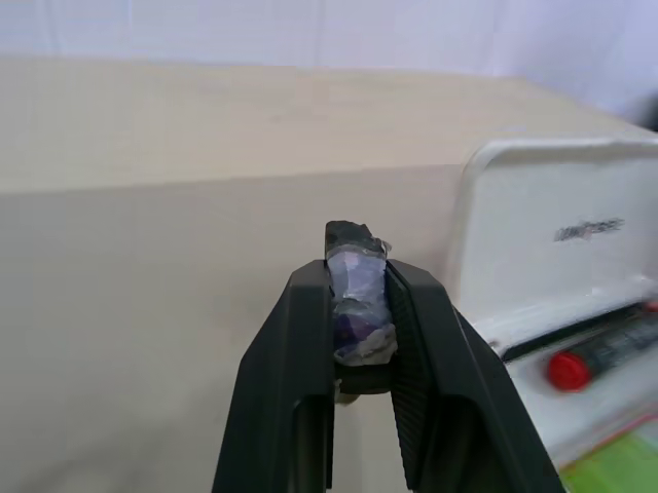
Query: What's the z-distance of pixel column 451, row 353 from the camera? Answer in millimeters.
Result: 65 millimeters.
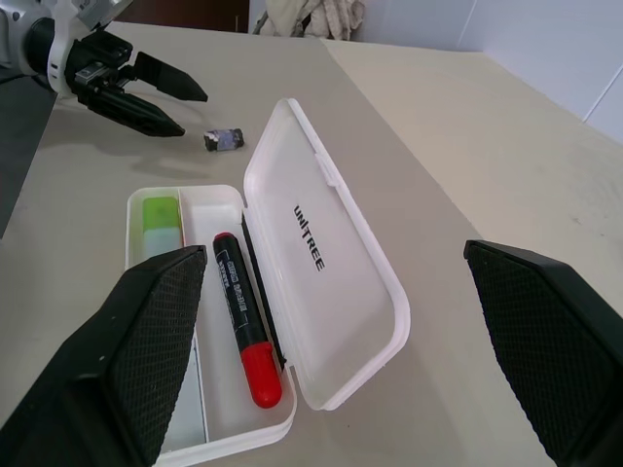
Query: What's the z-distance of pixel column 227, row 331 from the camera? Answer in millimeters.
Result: 234 millimeters.
